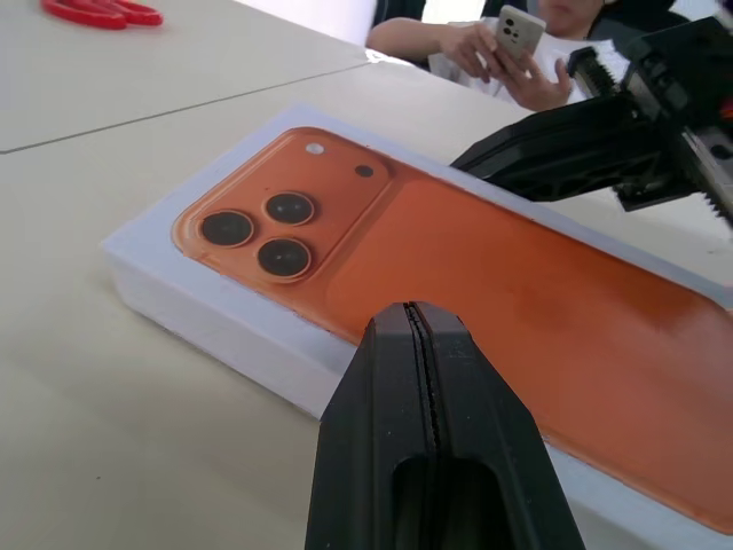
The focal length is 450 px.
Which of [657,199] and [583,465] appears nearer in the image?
[583,465]

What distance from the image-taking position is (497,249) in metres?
0.138

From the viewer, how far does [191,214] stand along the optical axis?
0.129 metres

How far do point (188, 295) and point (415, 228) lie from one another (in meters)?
0.067

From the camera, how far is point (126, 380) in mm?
117

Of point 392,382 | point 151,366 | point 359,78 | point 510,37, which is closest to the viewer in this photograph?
point 392,382

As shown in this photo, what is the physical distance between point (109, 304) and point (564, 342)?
13.0 centimetres

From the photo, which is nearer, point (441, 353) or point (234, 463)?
point (441, 353)

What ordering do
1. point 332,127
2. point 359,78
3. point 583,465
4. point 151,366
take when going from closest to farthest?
1. point 583,465
2. point 151,366
3. point 332,127
4. point 359,78

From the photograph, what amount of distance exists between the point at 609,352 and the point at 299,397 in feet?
0.269

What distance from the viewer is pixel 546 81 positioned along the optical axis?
718 millimetres

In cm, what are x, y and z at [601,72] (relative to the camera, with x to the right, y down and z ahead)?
(9.5, -8.3, 18.1)

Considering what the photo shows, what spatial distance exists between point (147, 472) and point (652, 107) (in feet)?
0.605

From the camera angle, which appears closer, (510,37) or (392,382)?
(392,382)

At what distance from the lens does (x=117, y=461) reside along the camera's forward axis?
0.100 meters

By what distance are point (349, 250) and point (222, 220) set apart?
0.037 metres

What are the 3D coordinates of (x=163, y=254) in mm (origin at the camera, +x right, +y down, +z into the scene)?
(-53, -6, 119)

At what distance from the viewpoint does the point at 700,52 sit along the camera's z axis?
0.473 ft

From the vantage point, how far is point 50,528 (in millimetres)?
87

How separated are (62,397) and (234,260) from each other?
52mm

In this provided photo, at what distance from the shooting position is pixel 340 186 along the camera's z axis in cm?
14.7

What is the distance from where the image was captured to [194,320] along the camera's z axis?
119 millimetres

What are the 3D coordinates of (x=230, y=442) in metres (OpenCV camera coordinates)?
(-0.033, 0.040, 0.111)
